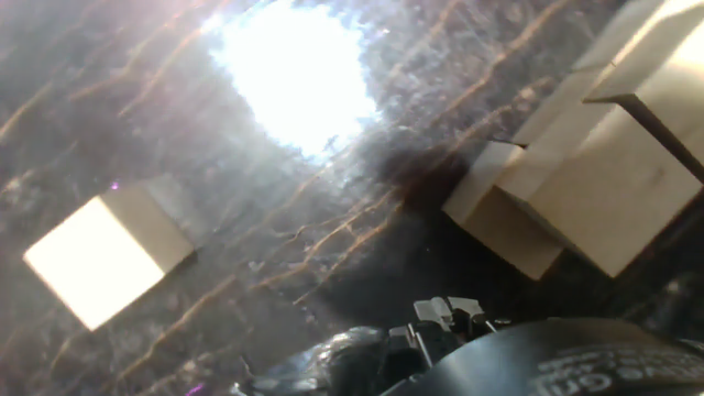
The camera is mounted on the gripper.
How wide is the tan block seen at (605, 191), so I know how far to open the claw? 0.059 m
